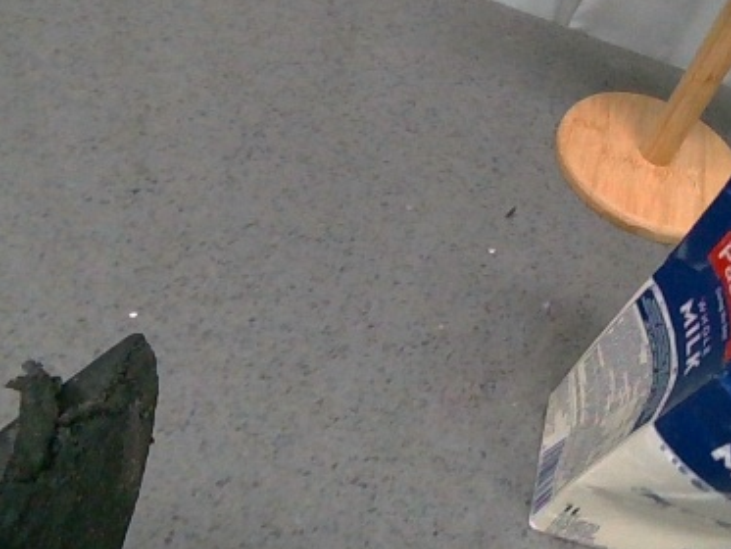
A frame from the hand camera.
Operator: Tell me how far into the scene the spot at pixel (x=583, y=108) sits, measured from the camera. (Unit: inches)
Robot: 20.7 inches.
Operator: Which has the lower depth value, the spot at pixel (x=398, y=257) or the spot at pixel (x=375, y=12)?
Robot: The spot at pixel (x=398, y=257).
Operator: Need depth of the spot at pixel (x=328, y=459) from the camera. (Unit: inches)
Robot: 13.9 inches.
Operator: What's the camera depth reading for the spot at pixel (x=8, y=97)? (Unit: inches)
Robot: 18.0 inches.
Operator: Let me know the depth of the spot at pixel (x=200, y=369). (Unit: inches)
Robot: 14.6 inches.
Operator: Could you work out the distance between the spot at pixel (x=328, y=459) and the spot at pixel (x=375, y=12)? (Unit: inches)
Robot: 13.9 inches.
Operator: What is the distance between the spot at pixel (x=200, y=369) and the spot at pixel (x=583, y=108), measured point to point? (Unit: inches)
Robot: 12.5 inches.
